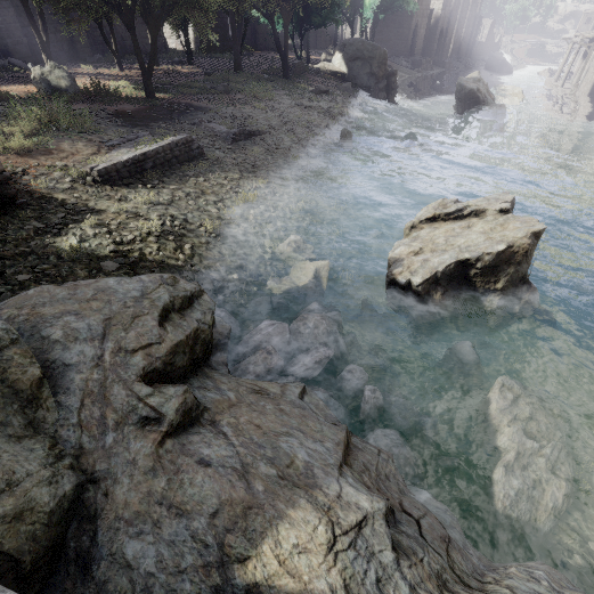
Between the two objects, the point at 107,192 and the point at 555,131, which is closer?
the point at 107,192

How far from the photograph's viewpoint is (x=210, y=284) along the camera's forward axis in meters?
7.74

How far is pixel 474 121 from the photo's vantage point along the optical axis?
24857mm

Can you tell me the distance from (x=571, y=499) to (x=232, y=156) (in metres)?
12.8

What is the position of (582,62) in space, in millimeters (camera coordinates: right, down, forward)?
(37423, -30634, 47673)

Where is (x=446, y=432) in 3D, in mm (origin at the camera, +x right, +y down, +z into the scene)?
(2597, 2363, 6050)

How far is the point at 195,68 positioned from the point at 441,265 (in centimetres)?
2764

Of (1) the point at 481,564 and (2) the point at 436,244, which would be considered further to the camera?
(2) the point at 436,244

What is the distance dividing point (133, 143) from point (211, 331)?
8916 mm

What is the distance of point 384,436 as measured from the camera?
531 cm

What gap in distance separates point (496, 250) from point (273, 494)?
19.8 feet

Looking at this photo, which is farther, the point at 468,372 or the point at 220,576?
the point at 468,372

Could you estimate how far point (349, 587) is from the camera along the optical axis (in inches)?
102

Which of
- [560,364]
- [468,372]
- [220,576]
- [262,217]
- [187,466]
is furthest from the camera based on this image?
[262,217]

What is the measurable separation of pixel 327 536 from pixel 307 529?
0.56 feet

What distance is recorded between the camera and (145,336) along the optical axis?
456 cm

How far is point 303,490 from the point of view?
316 cm

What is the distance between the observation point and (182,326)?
493 cm

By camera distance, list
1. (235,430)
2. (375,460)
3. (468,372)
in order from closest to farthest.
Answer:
(235,430)
(375,460)
(468,372)

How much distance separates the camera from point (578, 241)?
12.7 metres

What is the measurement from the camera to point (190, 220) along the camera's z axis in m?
9.05

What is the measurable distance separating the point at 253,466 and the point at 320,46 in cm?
6817

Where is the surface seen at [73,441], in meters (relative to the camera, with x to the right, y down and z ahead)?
(-2.10, 1.37, 3.49)
